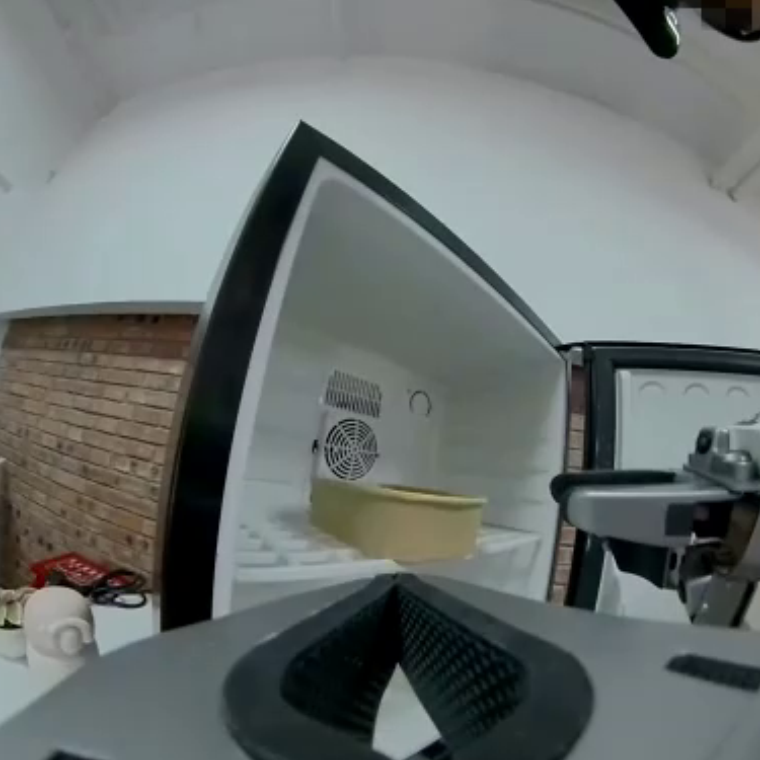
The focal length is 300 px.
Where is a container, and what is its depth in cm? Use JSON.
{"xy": [400, 523], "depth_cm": 19.6}
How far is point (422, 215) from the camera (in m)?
0.20
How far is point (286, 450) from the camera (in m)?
0.35
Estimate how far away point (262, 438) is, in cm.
33.0
